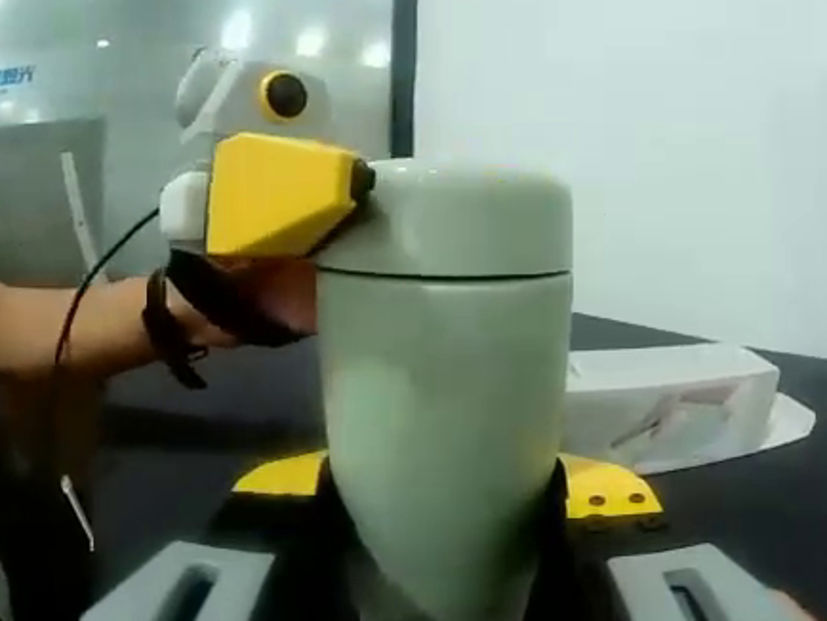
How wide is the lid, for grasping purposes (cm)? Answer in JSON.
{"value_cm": 1.9}

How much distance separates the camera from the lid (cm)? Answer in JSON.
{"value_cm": 6.7}

